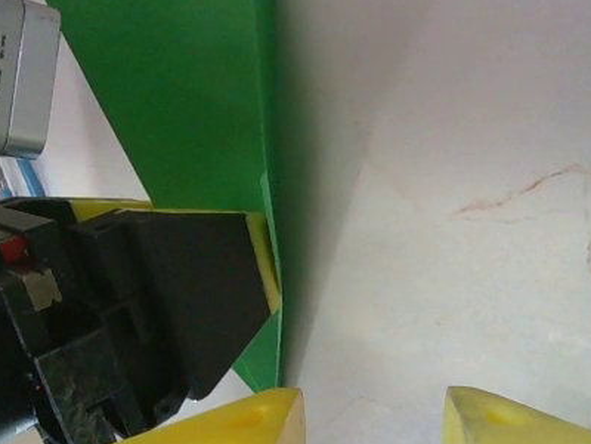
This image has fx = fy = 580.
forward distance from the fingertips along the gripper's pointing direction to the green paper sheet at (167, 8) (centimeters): 14.8
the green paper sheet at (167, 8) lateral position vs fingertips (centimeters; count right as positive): -7.4
